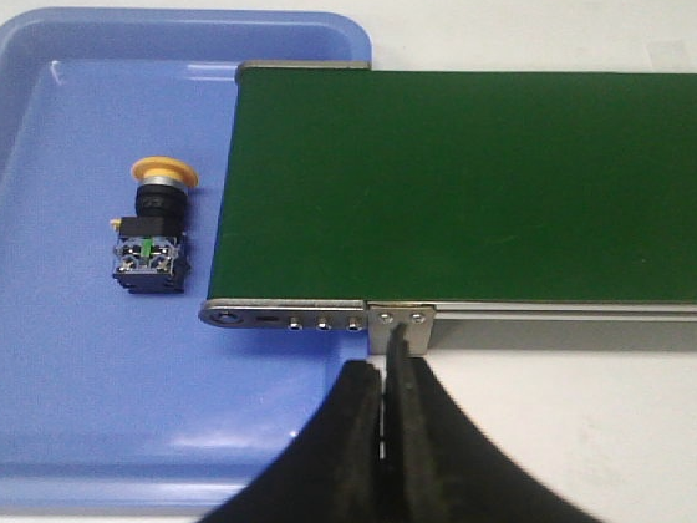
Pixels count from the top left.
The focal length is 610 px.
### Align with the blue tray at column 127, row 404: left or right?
From what I can see, left.

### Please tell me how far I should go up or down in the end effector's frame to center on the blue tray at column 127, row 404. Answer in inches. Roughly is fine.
It's 4 inches down in the gripper's frame.

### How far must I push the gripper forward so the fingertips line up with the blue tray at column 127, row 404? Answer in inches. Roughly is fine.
7 inches.

